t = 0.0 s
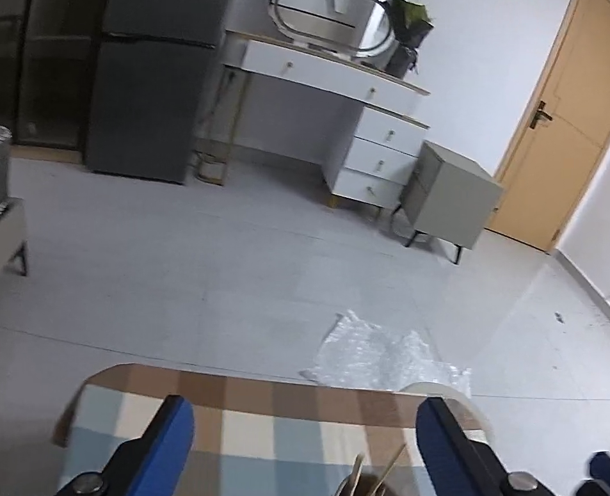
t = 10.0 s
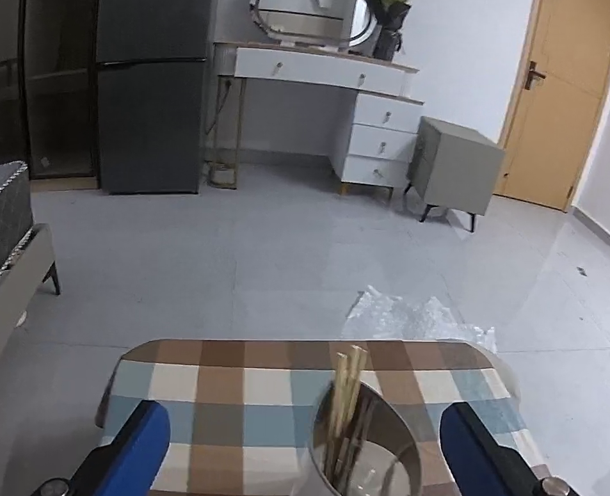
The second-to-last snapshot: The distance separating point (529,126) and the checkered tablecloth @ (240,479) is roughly 2.72 meters.
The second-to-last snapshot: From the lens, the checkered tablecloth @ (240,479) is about 0.38 meters away.
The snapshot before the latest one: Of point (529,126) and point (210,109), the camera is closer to point (210,109).
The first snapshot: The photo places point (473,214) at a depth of 1.81 meters.
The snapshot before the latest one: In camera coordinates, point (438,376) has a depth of 1.12 meters.
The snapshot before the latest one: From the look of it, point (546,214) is 2.70 meters from the camera.
